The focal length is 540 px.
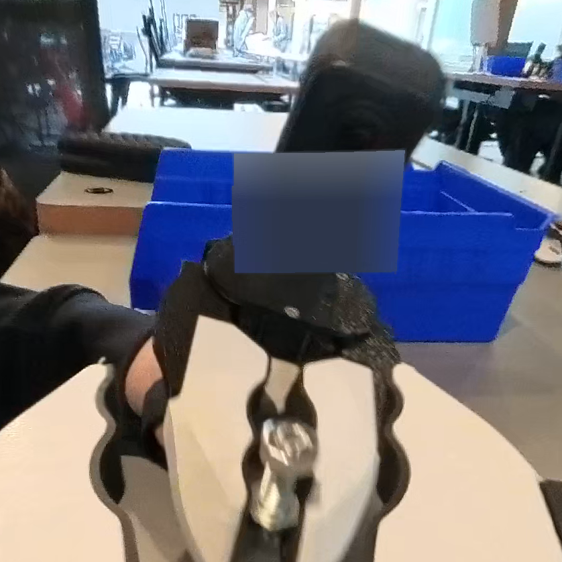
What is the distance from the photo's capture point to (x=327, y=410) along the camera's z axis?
0.565 feet

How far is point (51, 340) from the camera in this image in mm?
266

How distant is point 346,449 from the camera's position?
0.526 ft

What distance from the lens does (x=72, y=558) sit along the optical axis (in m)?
0.066

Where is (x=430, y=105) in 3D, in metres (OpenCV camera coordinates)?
(0.045, -0.050, 0.185)

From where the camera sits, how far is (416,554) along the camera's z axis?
6.9cm

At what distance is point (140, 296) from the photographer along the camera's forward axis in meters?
0.385

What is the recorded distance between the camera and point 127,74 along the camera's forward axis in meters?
3.153

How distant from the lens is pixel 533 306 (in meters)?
0.530

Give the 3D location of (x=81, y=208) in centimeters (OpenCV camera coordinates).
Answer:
(-22.2, -7.3, 62.5)
